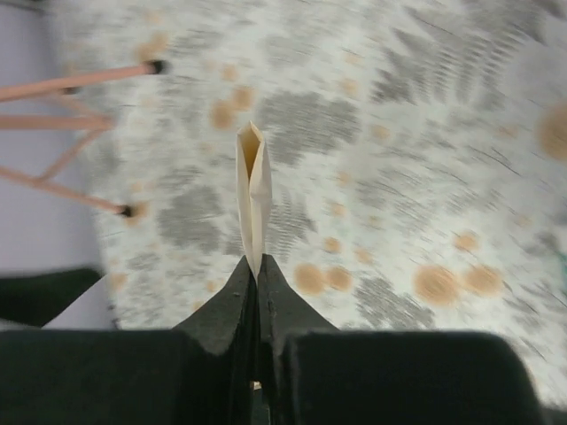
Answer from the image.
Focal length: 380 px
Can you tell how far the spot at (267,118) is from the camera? The depth is 46.3 cm.
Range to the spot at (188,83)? Roughly 52.5 cm from the viewpoint.
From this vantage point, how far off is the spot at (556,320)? I'd say 33.6 cm.
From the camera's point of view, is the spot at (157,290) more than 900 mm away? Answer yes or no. no
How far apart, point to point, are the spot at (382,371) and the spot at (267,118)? It comes to 45.0 cm.
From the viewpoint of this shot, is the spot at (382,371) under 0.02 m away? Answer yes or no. no
